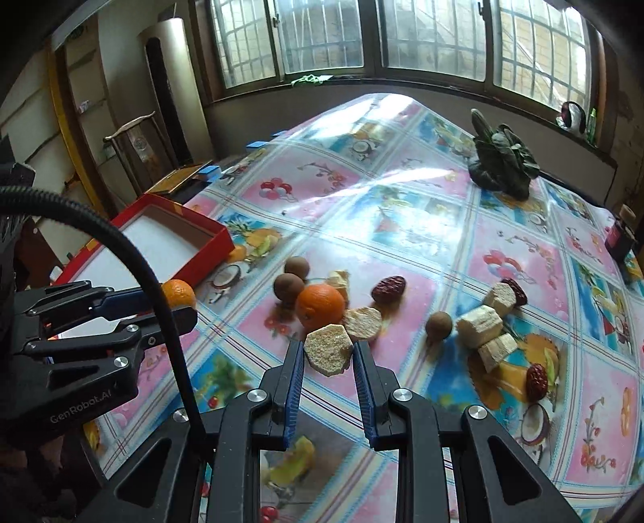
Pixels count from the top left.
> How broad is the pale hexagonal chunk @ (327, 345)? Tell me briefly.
0.022 meters, roughly.
